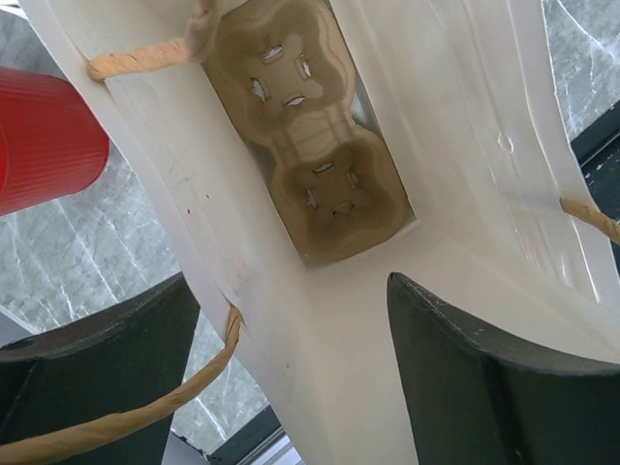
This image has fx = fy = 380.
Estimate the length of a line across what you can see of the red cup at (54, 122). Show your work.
True size ≈ 9.8 cm
Edges: (54, 77), (54, 198)
Apparent size = 198 - 77 = 121 px
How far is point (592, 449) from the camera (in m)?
0.047
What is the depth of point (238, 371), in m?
0.423
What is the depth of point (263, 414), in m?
0.440
